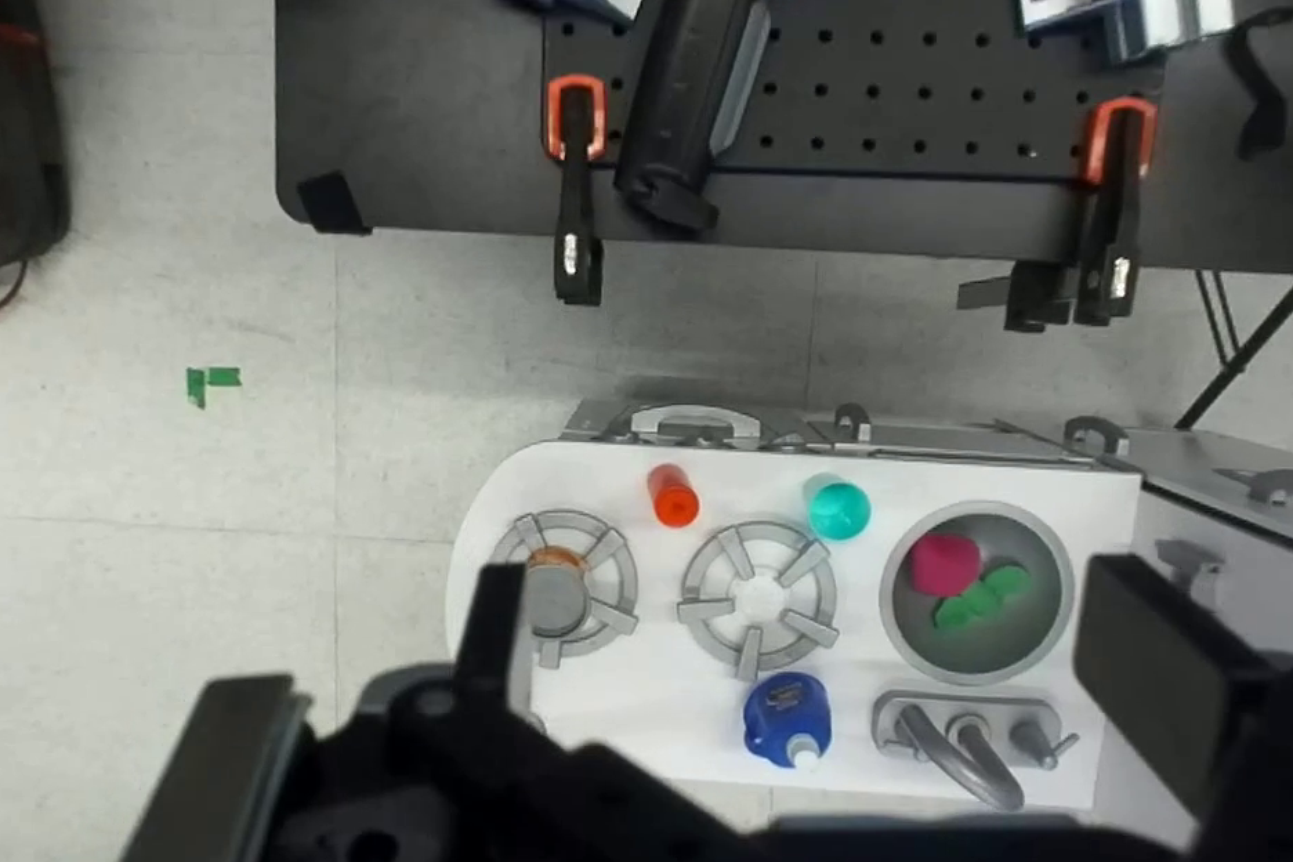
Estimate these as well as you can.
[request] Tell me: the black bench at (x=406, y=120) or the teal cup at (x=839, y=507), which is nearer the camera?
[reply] the black bench
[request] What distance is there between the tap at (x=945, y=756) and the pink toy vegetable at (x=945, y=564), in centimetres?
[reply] 15.9 cm
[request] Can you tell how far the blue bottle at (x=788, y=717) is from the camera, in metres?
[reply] 0.843 m
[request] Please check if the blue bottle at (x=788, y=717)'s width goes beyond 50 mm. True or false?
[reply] true
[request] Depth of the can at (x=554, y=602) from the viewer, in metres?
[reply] 0.816 m
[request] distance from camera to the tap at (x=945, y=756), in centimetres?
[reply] 81.8 cm
